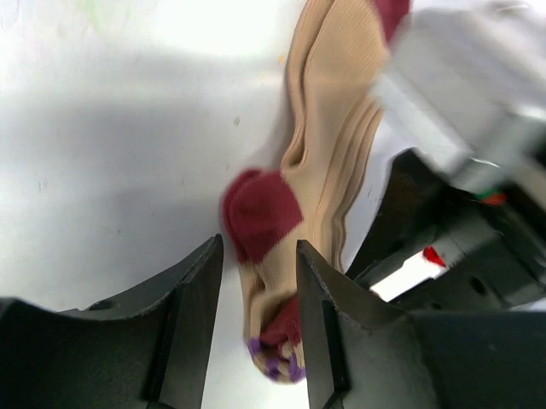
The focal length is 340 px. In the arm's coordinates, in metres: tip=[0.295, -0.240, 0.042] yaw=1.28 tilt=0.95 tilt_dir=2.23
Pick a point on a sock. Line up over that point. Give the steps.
Sock: pixel (274, 209)
Spot straight below the gripper: (226, 234)
Error right in the picture ≈ 0.027 m
Error up in the picture ≈ 0.011 m
Picture right, in the arm's axes = (cos(yaw), sin(yaw)) = (cos(1.28), sin(1.28)) = (0.287, 0.958)
Picture up, in the arm's axes = (-sin(yaw), cos(yaw)) = (-0.958, 0.287)
Move = error right × picture right + error up × picture up = 0.027 × (0.287, 0.958) + 0.011 × (-0.958, 0.287) = (-0.003, 0.029) m
New position = tip + move = (0.295, -0.240) + (-0.003, 0.029) = (0.292, -0.211) m
Length of the move = √((-0.003)² + 0.029²) = 0.029 m
Lined up before the move (within 0.02 m)? 0.029 ≥ 0.02, so no
